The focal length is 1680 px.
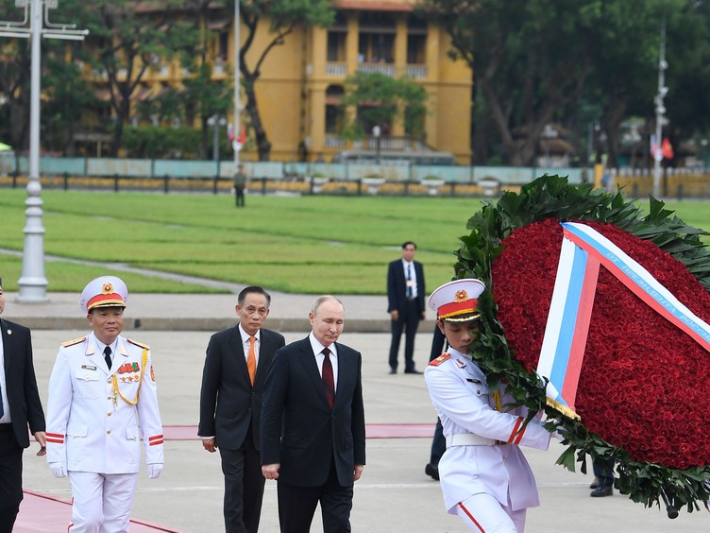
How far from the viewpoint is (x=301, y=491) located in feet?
29.0

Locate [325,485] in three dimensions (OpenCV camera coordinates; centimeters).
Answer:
(-16, 115, 885)

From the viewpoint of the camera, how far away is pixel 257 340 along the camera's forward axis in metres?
10.1

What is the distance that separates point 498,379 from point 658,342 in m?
0.73

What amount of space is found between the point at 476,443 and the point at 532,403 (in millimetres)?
585

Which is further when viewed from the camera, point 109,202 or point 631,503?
point 109,202

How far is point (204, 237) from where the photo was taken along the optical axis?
147 feet

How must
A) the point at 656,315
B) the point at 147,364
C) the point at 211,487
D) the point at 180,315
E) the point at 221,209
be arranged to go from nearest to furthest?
1. the point at 656,315
2. the point at 147,364
3. the point at 211,487
4. the point at 180,315
5. the point at 221,209

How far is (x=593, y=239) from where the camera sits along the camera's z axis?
7706 millimetres

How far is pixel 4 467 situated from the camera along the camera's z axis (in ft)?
29.4

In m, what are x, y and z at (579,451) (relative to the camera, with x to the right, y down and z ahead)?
(0.97, 0.80, 7.33)

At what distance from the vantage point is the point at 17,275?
1262 inches

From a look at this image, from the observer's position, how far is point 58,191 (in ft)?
241

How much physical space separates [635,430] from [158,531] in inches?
170

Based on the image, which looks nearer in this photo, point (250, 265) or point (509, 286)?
point (509, 286)

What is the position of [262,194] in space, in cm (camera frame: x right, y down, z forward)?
(-437, -339, 7858)

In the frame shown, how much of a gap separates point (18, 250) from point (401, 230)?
620 inches

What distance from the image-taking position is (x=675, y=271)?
7.85m

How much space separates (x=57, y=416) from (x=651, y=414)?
318 cm

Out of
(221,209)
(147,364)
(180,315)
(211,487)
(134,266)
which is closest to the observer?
(147,364)

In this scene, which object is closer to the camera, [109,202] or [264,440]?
[264,440]

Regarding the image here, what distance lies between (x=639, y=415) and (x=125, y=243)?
35144 mm

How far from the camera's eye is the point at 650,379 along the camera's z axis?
7.29 meters
